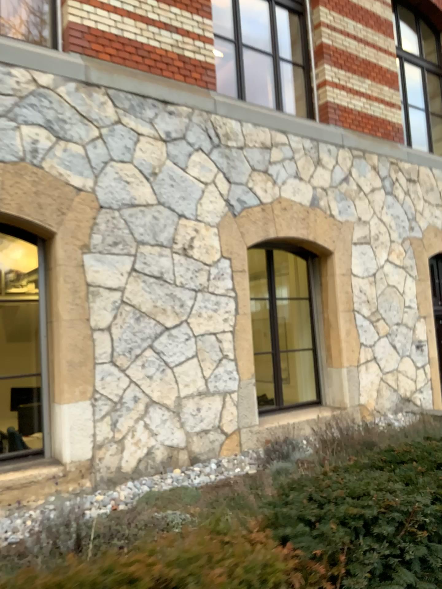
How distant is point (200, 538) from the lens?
53.7 inches

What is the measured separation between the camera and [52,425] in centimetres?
403

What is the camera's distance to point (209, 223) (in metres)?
4.88

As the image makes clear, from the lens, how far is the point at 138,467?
13.6 ft

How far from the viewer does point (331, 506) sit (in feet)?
4.60

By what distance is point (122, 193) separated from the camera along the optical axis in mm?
4355

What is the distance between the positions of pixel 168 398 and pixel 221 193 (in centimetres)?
208

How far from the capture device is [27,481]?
12.0ft

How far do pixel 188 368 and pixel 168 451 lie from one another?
2.45 ft

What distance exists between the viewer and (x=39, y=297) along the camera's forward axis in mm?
4176

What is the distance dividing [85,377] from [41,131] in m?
2.02

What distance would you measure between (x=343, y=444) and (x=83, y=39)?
13.5 ft

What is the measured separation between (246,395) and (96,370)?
1.56 meters

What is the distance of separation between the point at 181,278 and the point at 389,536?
3425 mm

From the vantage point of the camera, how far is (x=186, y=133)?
4.83 m

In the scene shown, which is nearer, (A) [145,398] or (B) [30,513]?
(B) [30,513]

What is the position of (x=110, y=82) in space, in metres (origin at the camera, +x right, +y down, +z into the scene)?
(-0.97, -1.83, 4.39)

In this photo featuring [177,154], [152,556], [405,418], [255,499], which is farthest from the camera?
[177,154]

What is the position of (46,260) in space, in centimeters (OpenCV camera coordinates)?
(-147, -24, 418)

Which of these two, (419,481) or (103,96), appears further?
(103,96)

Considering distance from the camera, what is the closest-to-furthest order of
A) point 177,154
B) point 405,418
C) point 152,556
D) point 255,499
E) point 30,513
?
1. point 152,556
2. point 255,499
3. point 30,513
4. point 405,418
5. point 177,154

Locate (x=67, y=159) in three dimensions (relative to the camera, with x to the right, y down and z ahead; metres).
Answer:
(-1.27, -1.07, 4.10)

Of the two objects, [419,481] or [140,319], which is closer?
[419,481]
